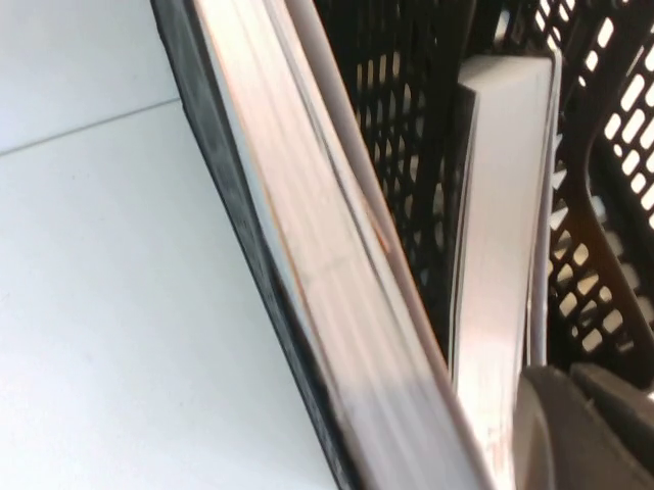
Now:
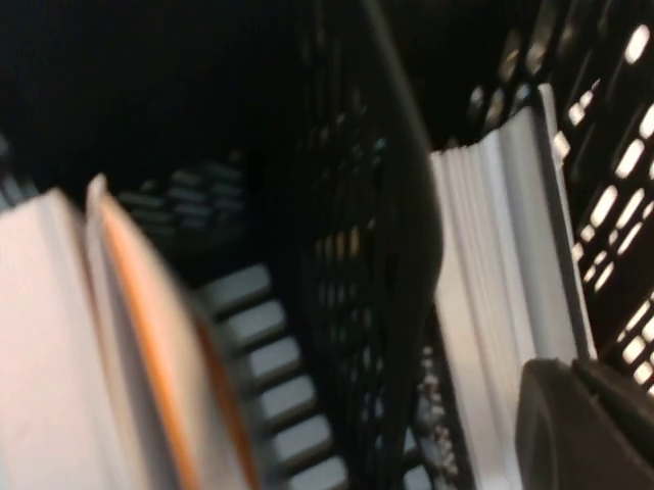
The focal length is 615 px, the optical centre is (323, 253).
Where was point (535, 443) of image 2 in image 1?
on the gripper
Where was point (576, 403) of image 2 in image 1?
on the gripper
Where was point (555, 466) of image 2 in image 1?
on the gripper
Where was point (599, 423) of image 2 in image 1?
on the gripper
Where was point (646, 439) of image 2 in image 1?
on the gripper
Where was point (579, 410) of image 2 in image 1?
on the gripper
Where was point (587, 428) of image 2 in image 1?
on the gripper
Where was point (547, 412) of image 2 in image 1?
on the gripper
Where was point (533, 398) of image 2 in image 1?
on the gripper
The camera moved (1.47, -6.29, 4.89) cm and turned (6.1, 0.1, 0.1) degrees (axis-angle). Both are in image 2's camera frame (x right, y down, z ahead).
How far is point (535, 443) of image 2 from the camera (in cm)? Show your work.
Match in image 1: it moves with the camera, so can't triangulate
Depth by eye ≈ 10.2 cm
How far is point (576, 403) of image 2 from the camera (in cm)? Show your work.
Match in image 1: it moves with the camera, so can't triangulate
Depth by eye ≈ 9.4 cm
